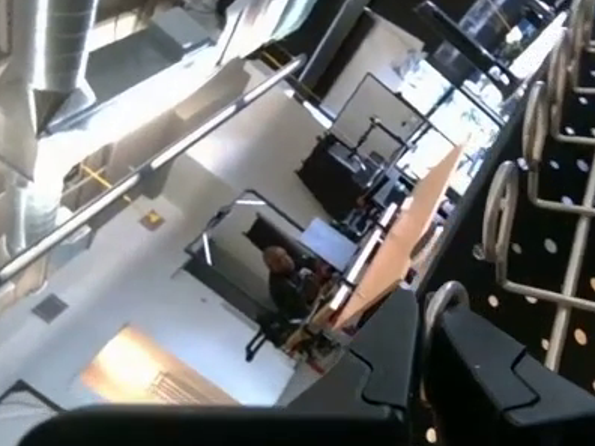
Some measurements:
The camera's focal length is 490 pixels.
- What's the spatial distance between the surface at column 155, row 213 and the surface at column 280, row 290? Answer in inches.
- 76.3 inches
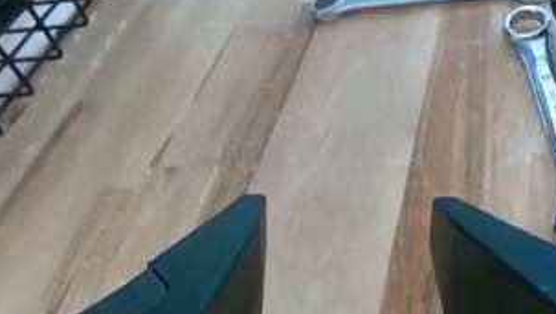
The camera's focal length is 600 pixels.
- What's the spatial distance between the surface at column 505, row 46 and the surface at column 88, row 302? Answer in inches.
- 8.0 inches
